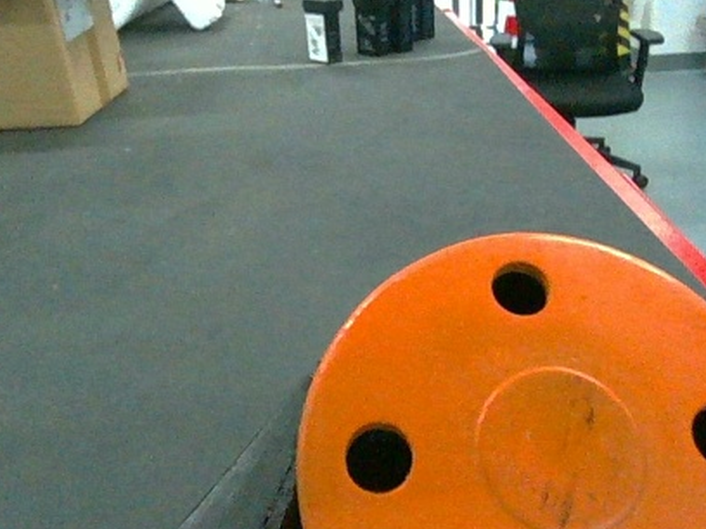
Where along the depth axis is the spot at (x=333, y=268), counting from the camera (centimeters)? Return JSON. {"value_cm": 70.6}
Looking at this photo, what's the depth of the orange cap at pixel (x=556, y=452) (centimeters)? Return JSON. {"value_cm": 6.6}
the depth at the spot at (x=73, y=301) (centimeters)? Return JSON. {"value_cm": 68.2}
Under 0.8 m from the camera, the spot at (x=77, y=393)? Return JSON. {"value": true}
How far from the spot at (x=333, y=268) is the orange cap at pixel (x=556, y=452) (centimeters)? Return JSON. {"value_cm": 64.1}
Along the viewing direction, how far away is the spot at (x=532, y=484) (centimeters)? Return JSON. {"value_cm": 6.6}
